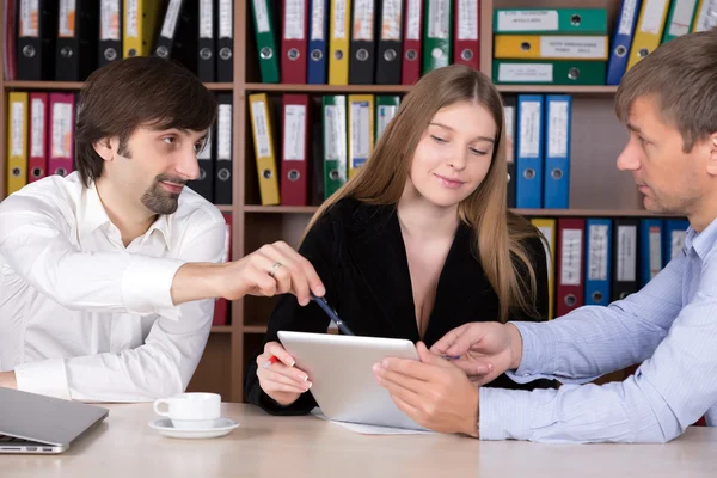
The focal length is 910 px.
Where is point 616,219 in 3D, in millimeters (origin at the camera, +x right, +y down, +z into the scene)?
(873, -67, 3092)

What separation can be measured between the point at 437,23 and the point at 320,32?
387 mm

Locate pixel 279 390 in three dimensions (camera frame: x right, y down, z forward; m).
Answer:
(-0.12, 0.23, 1.38)

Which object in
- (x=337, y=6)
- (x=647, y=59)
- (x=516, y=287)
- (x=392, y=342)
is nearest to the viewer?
(x=392, y=342)

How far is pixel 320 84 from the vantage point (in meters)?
3.04

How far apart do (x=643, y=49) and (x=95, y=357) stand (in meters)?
2.12

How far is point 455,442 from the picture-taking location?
4.06 ft

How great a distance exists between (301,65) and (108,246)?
4.12 ft

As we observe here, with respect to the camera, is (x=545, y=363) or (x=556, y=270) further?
(x=556, y=270)

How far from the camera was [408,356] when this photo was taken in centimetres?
120

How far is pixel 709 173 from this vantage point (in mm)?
1434

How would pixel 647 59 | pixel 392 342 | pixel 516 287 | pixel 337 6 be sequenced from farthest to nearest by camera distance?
pixel 337 6 > pixel 516 287 > pixel 647 59 > pixel 392 342

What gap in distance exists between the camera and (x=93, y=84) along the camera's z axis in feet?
6.91

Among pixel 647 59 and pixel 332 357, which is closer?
pixel 332 357

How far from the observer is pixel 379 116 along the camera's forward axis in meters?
3.02

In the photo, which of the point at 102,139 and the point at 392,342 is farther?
the point at 102,139

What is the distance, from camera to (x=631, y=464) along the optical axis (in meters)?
1.14

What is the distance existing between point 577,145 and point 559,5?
0.50 m

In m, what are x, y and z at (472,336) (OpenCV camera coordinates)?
(0.19, 0.16, 1.51)

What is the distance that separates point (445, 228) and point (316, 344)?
2.80ft

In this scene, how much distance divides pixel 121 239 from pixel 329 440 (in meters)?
0.93

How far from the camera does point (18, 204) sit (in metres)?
1.79

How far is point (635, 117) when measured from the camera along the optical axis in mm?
1490
